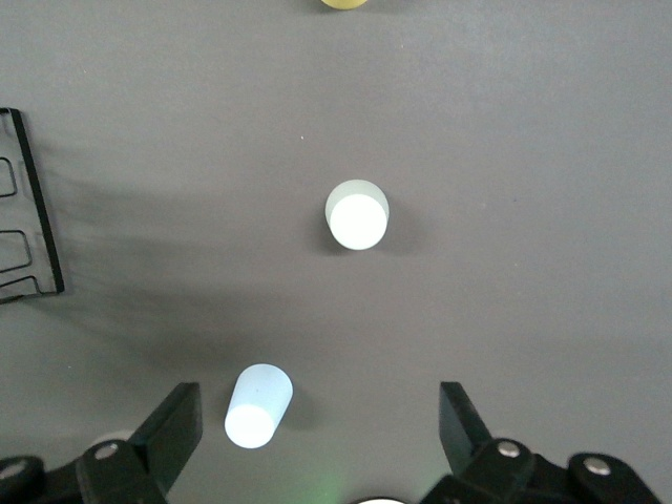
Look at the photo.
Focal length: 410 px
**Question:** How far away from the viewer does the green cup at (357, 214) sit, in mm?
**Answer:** 404 mm

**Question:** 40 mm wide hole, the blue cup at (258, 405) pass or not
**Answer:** No

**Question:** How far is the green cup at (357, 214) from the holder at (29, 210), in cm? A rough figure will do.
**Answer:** 41 cm

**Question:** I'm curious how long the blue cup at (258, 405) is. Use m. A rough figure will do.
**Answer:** 0.10 m

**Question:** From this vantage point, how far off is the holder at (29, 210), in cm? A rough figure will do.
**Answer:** 50 cm

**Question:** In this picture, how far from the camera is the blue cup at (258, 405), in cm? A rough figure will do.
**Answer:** 46 cm

